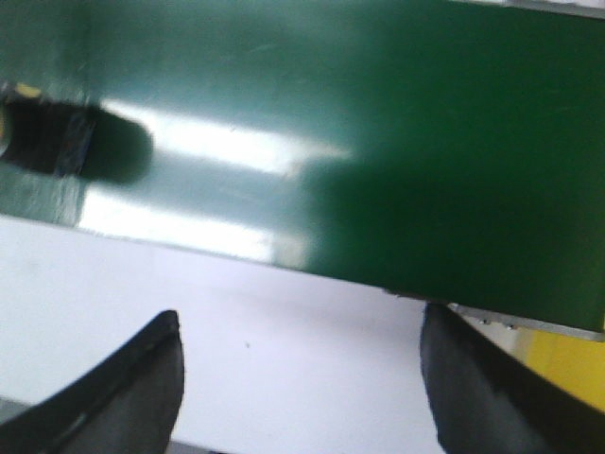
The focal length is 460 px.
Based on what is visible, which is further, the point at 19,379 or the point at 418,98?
the point at 19,379

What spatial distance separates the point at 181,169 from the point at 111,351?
0.161 m

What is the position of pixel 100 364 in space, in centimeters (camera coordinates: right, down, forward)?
(-3.7, 2.7, 8.5)

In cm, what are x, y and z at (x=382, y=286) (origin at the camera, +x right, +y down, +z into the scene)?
(3.8, 3.5, 23.2)

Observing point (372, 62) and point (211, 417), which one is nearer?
point (372, 62)

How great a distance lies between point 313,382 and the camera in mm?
310

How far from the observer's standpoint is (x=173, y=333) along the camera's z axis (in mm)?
105

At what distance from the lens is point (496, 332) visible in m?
0.297

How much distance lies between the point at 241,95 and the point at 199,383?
19.9cm

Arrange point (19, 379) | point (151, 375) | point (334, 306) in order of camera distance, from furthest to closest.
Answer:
1. point (19, 379)
2. point (334, 306)
3. point (151, 375)

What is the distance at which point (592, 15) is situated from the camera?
0.700 ft

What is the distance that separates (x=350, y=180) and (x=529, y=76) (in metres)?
0.096

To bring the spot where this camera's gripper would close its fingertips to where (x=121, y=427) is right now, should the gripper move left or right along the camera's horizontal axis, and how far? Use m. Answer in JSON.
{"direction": "left", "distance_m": 0.032}

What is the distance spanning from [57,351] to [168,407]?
0.270 metres

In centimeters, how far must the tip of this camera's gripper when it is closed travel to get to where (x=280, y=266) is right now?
12.1

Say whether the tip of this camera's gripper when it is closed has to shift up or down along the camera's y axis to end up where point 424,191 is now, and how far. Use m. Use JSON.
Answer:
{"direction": "up", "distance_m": 0.044}

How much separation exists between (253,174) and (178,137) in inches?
1.70

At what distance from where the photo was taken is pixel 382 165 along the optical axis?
0.749ft

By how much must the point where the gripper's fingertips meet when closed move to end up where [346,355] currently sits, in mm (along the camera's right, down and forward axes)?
(26, 60, 190)

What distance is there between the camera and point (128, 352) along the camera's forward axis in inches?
3.59

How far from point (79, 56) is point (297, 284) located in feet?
0.593

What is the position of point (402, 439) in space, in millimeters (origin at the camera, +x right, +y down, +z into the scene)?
(64, 147, 308)

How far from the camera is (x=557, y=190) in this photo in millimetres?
221

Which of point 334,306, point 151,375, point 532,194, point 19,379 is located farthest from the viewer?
point 19,379

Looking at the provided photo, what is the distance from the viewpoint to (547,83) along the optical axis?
0.218 meters

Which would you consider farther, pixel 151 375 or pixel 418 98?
pixel 418 98

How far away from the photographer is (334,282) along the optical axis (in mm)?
304
